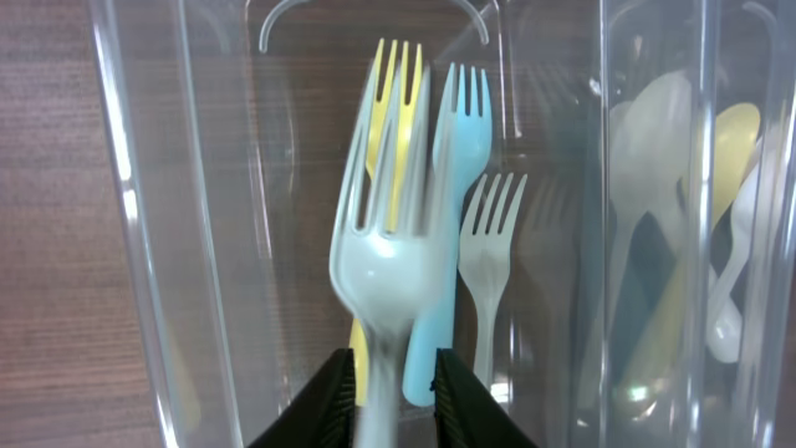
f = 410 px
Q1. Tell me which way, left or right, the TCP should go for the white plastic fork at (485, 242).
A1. right

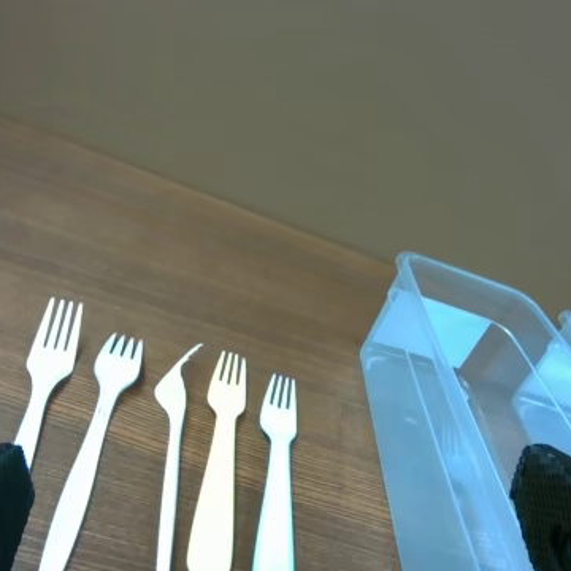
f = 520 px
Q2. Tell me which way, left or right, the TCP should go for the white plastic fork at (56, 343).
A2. left

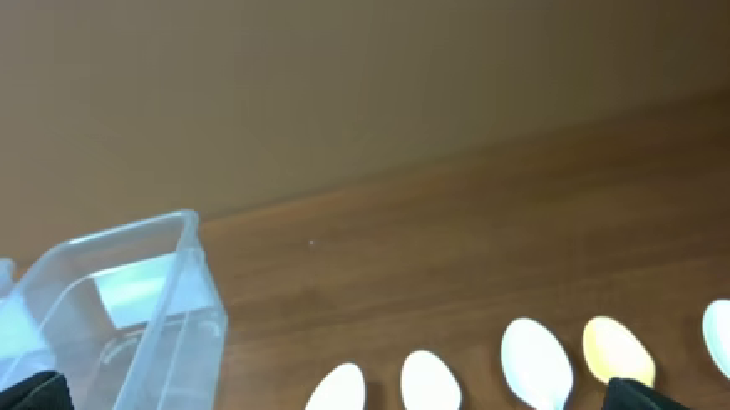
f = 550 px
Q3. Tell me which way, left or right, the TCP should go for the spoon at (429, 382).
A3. right

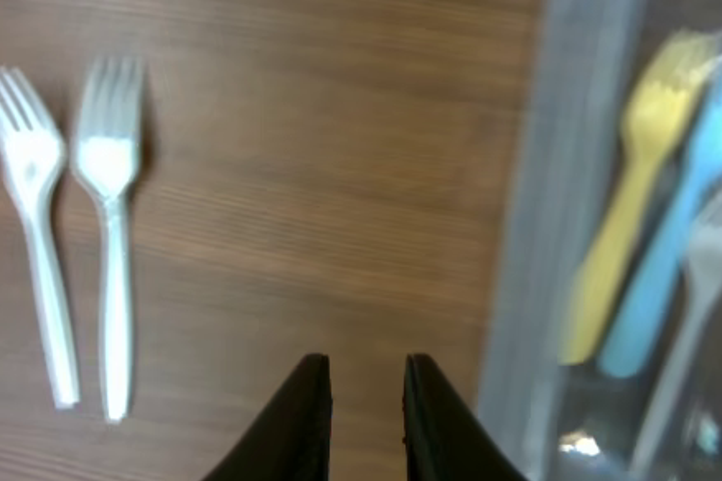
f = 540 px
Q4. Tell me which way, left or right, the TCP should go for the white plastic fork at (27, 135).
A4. left

